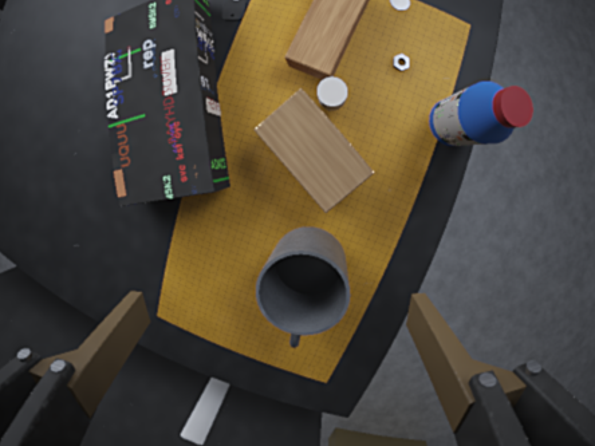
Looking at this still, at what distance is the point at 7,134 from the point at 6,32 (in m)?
0.220

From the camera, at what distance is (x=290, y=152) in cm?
27.1

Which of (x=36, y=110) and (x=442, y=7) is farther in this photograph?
(x=36, y=110)

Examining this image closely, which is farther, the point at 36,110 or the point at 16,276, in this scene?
the point at 16,276

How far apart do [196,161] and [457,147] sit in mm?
279

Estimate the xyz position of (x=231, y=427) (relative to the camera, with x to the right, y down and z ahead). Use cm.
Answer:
(-12.3, 38.7, 48.6)

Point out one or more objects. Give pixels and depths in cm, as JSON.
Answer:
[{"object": "cylinder", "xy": [331, 94], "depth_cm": 27.7}, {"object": "coin", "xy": [400, 2], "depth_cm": 27.3}, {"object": "box", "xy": [164, 99], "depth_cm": 27.7}, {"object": "bottle", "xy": [480, 114], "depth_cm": 19.7}, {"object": "nut", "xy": [401, 58], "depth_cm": 28.5}, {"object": "block", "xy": [314, 150], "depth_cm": 26.9}]

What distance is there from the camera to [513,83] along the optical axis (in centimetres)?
91.2

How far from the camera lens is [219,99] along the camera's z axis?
12.63 inches

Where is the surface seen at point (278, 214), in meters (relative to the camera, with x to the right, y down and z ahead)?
(-0.022, -0.009, 0.342)

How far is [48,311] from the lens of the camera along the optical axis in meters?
0.552

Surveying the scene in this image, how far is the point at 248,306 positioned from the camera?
1.218 feet

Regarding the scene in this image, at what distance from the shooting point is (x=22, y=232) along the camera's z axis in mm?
401

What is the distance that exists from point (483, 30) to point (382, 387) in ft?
4.580

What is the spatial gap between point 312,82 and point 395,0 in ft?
0.464

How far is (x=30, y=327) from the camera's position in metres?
0.477

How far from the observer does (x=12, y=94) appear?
349 mm
